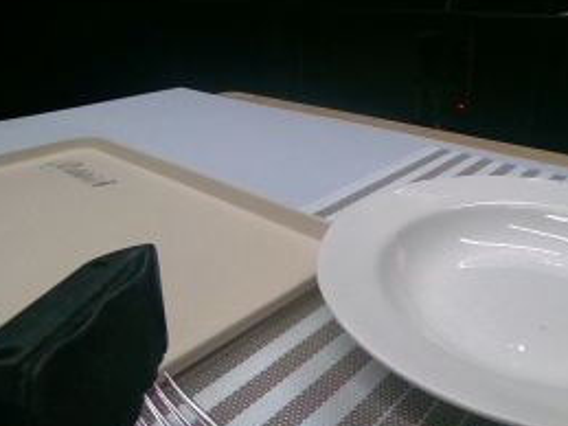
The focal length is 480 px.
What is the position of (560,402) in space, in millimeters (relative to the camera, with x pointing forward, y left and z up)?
(143, -90, -62)

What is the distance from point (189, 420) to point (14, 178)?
34.9cm

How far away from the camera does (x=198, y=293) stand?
0.879ft

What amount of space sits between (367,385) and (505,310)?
0.265 ft

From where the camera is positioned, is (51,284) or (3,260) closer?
(51,284)

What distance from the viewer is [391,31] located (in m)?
1.431

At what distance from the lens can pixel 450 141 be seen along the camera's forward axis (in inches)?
20.36

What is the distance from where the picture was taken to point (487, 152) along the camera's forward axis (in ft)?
1.517

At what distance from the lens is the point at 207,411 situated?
7.60 inches

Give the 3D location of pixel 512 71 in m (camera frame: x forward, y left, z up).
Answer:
(1.566, -0.783, 0.488)

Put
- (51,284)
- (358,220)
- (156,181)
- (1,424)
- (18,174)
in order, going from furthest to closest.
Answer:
(18,174) > (156,181) > (51,284) > (358,220) > (1,424)

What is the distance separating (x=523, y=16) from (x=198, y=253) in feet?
3.661

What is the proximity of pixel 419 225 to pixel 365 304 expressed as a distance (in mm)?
91

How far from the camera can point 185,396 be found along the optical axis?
0.200 m

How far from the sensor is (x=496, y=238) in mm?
273

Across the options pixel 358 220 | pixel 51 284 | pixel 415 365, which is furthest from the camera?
pixel 51 284

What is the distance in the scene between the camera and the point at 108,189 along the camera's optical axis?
41.9 cm

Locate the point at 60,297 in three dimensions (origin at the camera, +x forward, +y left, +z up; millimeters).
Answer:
(73, 32, -12)

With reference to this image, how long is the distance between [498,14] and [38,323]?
4.263ft

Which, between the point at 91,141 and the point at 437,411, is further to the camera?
the point at 91,141

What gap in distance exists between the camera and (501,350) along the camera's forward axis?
0.197 meters

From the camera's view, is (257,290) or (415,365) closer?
(415,365)

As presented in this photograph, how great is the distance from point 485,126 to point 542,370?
1668mm
